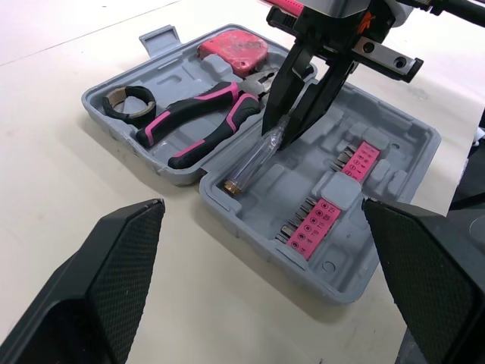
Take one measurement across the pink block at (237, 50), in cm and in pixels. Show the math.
True size ≈ 5.9 cm
Opposite edges: (211, 38), (263, 63)
Size in pixels = √((263 - 211)² + (63 - 38)²) = 58 px
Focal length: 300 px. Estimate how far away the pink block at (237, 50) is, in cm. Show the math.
Depth = focal length · true size / size in pixels = 300 · 5.9 / 58 = 30.5 cm
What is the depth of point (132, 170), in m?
0.220
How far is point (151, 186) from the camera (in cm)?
21.3
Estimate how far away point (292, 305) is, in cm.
17.4
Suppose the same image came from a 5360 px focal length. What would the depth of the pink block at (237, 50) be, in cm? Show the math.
Depth = focal length · true size / size in pixels = 5360 · 5.9 / 58 = 545.2 cm
